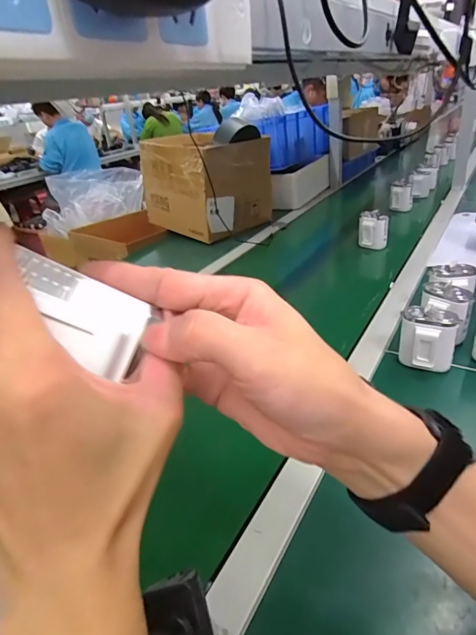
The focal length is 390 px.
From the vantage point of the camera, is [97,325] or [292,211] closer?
[97,325]

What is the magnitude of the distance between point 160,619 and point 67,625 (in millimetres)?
57

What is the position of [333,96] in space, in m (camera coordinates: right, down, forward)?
(0.347, -0.803, 1.426)

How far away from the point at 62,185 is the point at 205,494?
1415 millimetres

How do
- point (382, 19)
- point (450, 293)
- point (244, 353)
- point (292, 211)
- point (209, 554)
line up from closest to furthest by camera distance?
point (244, 353) < point (209, 554) < point (382, 19) < point (450, 293) < point (292, 211)

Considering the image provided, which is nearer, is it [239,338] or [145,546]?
[239,338]

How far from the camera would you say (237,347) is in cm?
16.4

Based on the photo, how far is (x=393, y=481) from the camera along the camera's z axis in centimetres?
19.9

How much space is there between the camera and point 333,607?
1.081 ft

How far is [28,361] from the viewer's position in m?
0.134

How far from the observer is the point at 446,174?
5.699ft

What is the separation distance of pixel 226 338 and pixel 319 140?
4.967 feet

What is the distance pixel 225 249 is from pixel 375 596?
3.098 ft

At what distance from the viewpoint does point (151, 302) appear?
198 mm

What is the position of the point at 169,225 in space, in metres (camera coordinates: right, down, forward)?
(-0.226, -0.302, 1.271)

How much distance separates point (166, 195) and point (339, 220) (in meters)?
0.622

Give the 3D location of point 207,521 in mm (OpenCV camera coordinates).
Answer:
(-30, 198, 381)

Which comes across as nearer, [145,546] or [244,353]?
[244,353]

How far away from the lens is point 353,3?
0.388m

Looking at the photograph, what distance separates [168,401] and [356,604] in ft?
0.949

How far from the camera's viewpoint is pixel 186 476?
0.394m

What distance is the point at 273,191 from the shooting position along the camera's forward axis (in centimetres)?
131.6

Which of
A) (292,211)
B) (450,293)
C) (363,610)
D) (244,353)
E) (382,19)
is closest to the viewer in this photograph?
(244,353)
